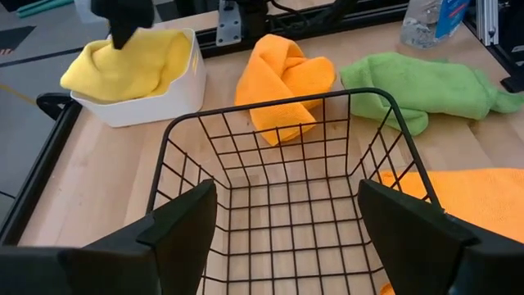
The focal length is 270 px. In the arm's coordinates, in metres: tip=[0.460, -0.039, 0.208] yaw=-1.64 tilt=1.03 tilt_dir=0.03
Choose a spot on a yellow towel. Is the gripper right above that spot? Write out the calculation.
Yellow towel: pixel (130, 61)
Spot straight below the gripper: below the picture
Offset right in the picture ≈ -0.249 m
Offset up in the picture ≈ 0.329 m
Picture right, in the arm's axes = (cos(yaw), sin(yaw)) = (cos(-1.64), sin(-1.64)) = (-0.069, -0.998)
Picture up, in the arm's axes = (-sin(yaw), cos(yaw)) = (0.998, -0.069)
Move = offset right × picture right + offset up × picture up = -0.249 × (-0.069, -0.998) + 0.329 × (0.998, -0.069) = (0.346, 0.226) m
Target = tip + move = (0.460, -0.039) + (0.346, 0.226) = (0.806, 0.187) m
Length of the move = √(0.346² + 0.226²) = 0.413 m
Lined up (within 0.02 m)? 0.413 ≥ 0.02, so no
